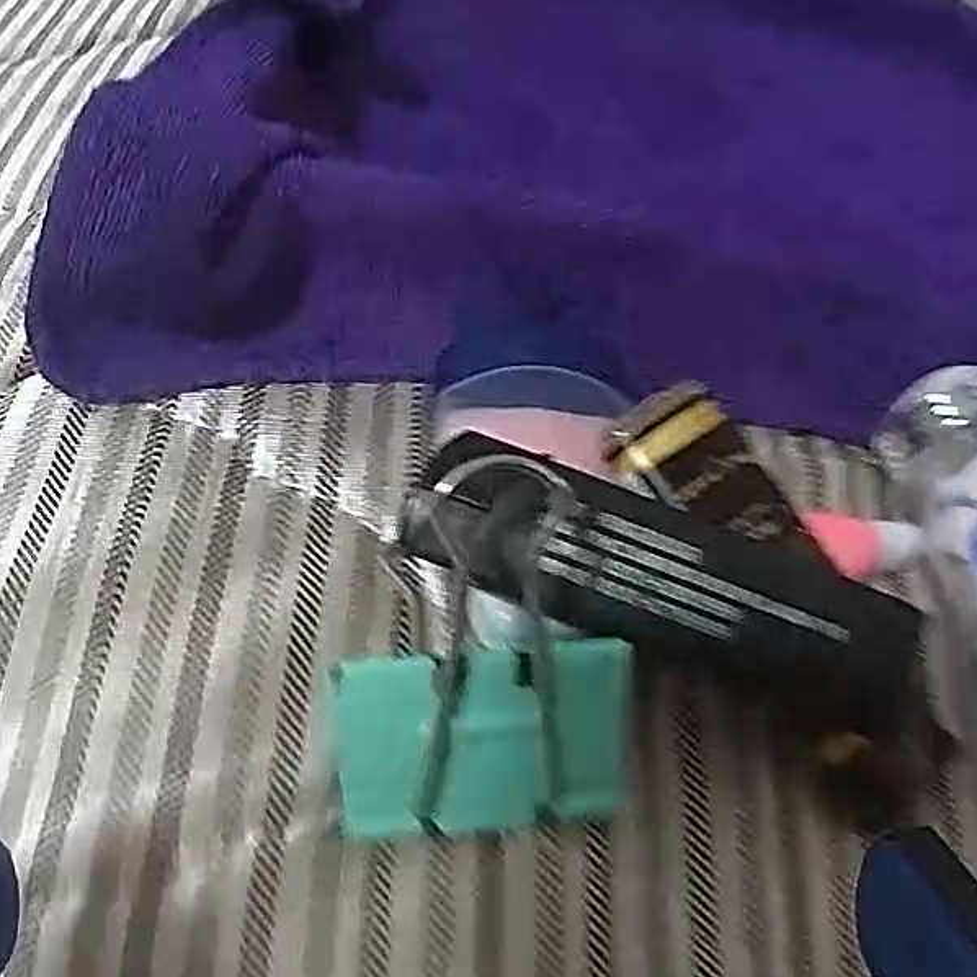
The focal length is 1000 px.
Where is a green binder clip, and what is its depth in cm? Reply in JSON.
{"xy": [477, 736], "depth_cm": 13.6}
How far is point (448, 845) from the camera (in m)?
0.139
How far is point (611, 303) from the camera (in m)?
0.178
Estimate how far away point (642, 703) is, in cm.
15.7
